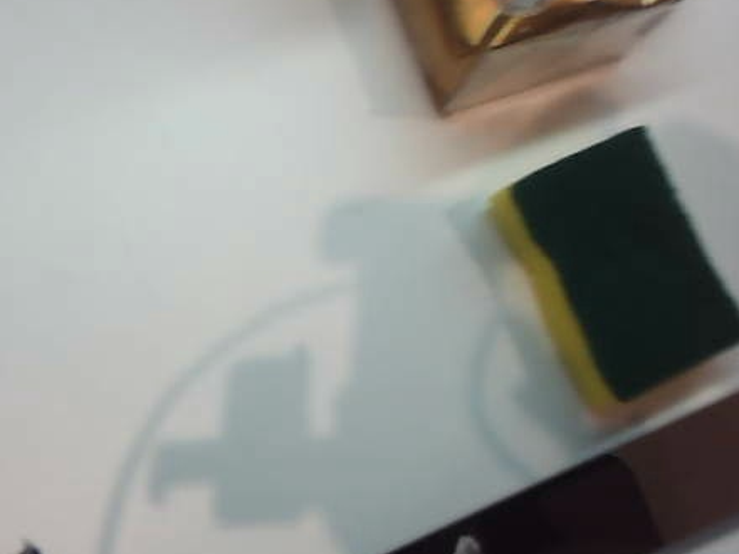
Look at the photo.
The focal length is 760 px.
Operator: How far from the camera would you say point (168, 197) is? I need it in inches. Round it.
Robot: 13 inches
Operator: What depth would a depth sensor at the camera report for point (304, 480)? I need it in inches. Round it.
Robot: 12 inches
Operator: What depth would a depth sensor at the camera report for point (286, 108)? I need it in inches. Round it.
Robot: 13 inches
Operator: Say whether point (637, 287) is located less than 5 inches from the camera that shot this.
Robot: Nope
Operator: Based on this photo, what's the distance between point (382, 533) and point (524, 187)? I need it in inches. Round it.
Robot: 6 inches
Operator: Need depth of point (382, 533) from the camera. I need it in inches. Round it.
Robot: 12 inches
Operator: Camera-to-point (524, 187) range? I need it in inches. Round it.
Robot: 13 inches
